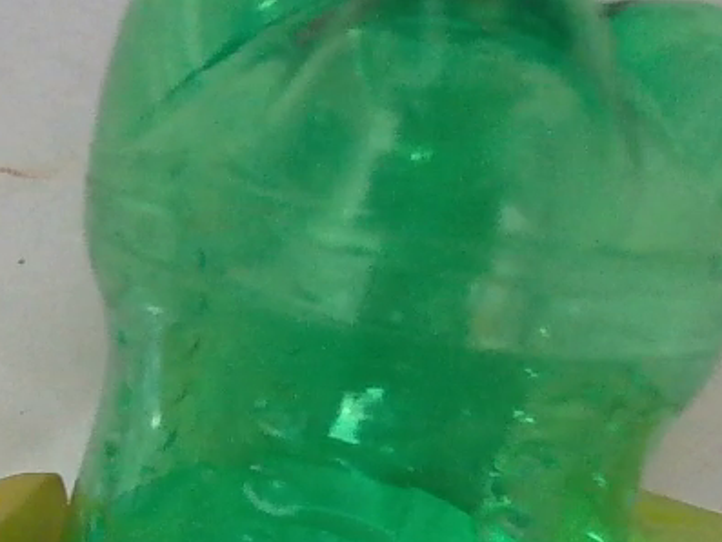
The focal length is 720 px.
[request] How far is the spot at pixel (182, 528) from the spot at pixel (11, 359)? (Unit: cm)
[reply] 6.1
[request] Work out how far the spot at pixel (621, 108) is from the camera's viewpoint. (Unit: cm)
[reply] 9.7
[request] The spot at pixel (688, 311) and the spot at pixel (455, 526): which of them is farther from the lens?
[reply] spot at pixel (688, 311)
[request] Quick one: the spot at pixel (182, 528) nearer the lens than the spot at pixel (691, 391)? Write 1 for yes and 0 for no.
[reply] 1
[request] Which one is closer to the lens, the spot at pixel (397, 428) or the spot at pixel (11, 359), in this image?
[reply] spot at pixel (397, 428)
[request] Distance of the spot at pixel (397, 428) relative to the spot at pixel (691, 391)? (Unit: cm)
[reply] 6.0
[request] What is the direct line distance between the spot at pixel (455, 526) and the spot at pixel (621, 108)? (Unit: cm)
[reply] 6.0
